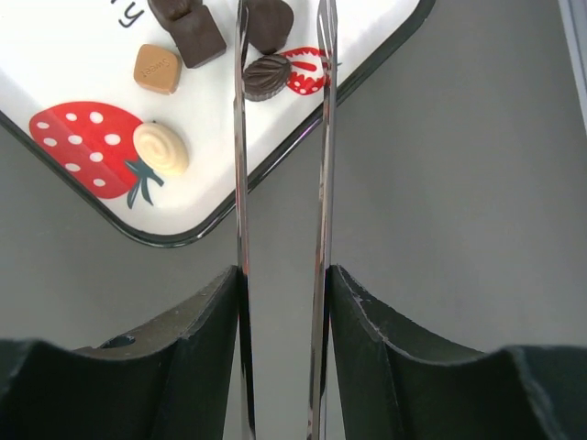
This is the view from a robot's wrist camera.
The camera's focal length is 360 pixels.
In the actual world, the white strawberry-print tray at (83,38) is how far from the spot at (401,44), in cm? Leave out the unit.
19.8
Estimate depth: the white strawberry-print tray at (83,38). [cm] Leave out the unit.
22.1
The spot at (401,44) — depth, in cm? Leave out the unit.
22.3
How far off is the spot at (555,178) from whoever took this picture, in cm? Leave out the unit.
26.0
please estimate depth for the spot at (322,195)
[cm] Leave out the unit.
25.0
Compared with the spot at (80,243), is the spot at (207,426) closer to the camera?
yes
Depth reading at the spot at (412,272), in cm? Leave out the unit.
26.5
What's the distance from my viewpoint to the spot at (271,334), in cm? Leave out the unit.
26.7
